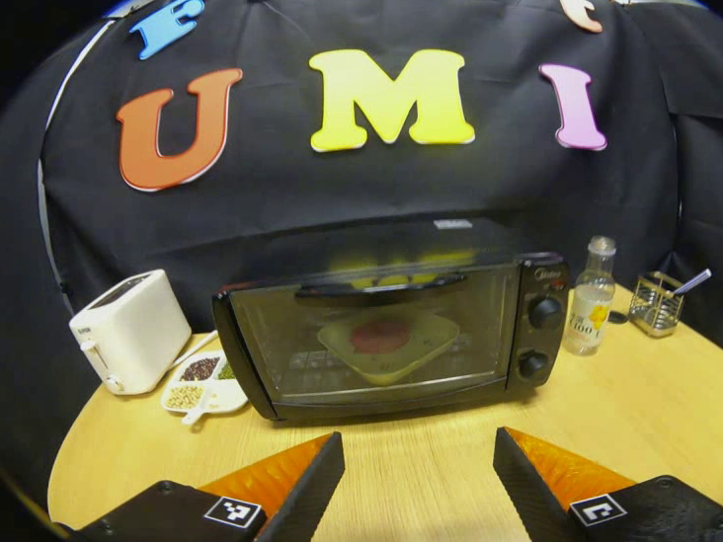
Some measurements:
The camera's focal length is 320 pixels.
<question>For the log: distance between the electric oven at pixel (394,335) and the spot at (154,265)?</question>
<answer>58.5 cm</answer>
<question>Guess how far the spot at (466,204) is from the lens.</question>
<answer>60.4 cm</answer>
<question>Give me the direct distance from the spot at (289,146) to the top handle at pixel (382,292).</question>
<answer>46.5 cm</answer>
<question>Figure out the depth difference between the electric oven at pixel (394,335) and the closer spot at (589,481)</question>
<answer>20.2 cm</answer>
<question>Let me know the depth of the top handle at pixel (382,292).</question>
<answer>23.9 cm</answer>
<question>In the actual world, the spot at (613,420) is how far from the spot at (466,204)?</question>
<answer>51.3 cm</answer>
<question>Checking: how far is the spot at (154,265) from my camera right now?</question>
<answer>58.2 cm</answer>
